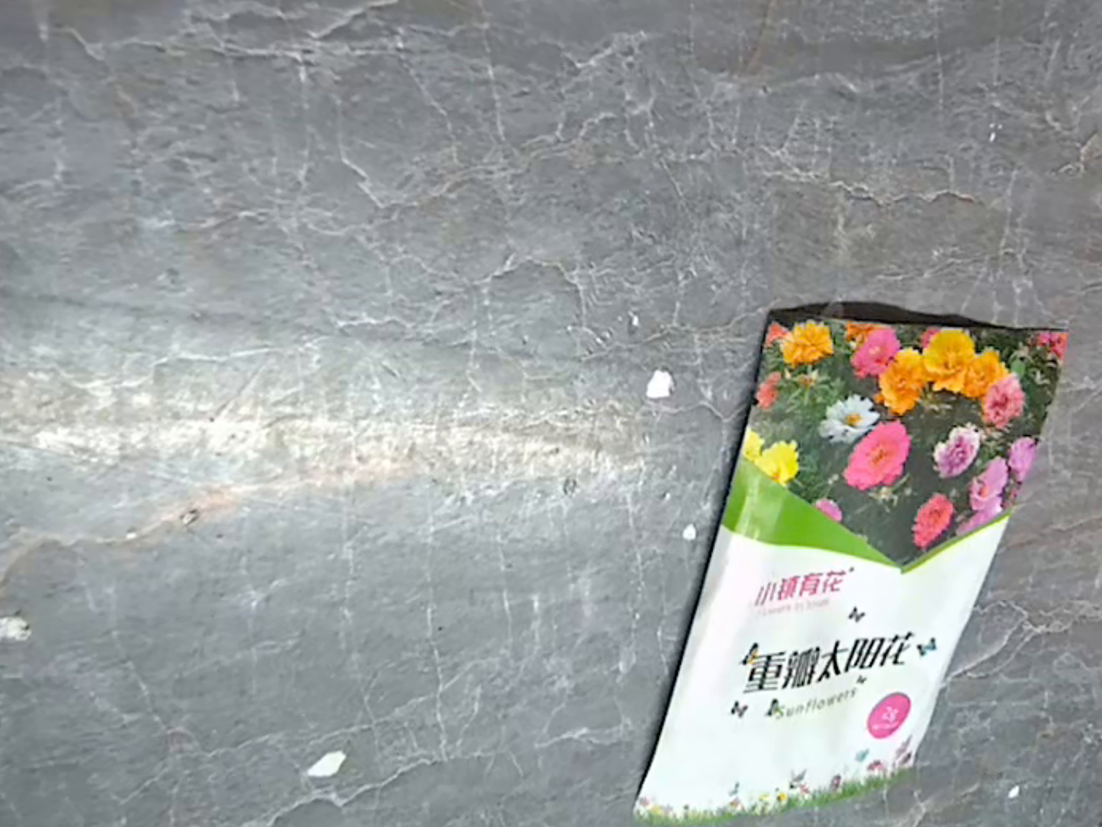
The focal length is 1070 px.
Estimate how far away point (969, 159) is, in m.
0.27
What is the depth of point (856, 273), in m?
0.27
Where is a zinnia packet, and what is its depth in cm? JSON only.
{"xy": [899, 411], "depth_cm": 28.0}
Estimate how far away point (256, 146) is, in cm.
19.8
